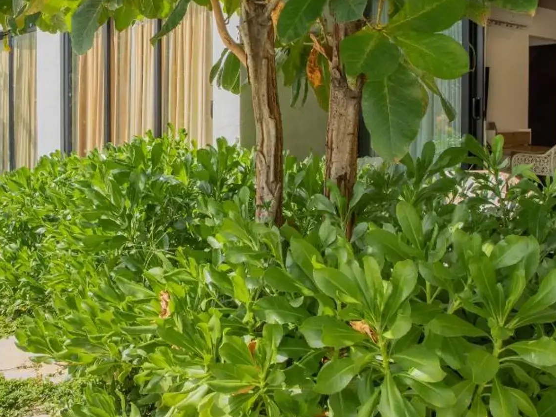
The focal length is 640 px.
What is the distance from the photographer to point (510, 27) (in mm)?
10823

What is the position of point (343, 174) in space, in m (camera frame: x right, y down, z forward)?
(0.18, -0.11, 1.95)

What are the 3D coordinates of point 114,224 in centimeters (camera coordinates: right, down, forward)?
(-66, 7, 251)

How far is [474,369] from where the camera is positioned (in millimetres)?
1433

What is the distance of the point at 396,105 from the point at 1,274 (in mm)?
3284

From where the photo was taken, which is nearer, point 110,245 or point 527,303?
point 527,303

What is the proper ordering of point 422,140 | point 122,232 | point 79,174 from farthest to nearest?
point 422,140
point 79,174
point 122,232

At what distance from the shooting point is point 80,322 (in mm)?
2292

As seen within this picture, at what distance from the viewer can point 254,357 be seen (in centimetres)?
160

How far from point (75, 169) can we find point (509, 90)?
893 centimetres

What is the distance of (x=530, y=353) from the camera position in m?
1.41

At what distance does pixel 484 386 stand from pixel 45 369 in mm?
2355

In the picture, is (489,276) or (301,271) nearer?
(489,276)

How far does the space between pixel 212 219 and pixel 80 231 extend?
0.89m

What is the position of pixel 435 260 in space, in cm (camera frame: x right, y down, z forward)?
(34, 11, 157)

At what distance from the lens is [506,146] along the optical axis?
1017cm

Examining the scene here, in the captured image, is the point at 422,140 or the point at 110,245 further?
the point at 422,140

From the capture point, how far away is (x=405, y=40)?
3.30 ft

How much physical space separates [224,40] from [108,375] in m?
1.63

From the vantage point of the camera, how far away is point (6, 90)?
332 inches

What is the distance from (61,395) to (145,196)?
3.33ft

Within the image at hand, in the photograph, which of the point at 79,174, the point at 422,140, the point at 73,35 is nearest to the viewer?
the point at 73,35

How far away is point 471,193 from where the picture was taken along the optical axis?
2.76 meters
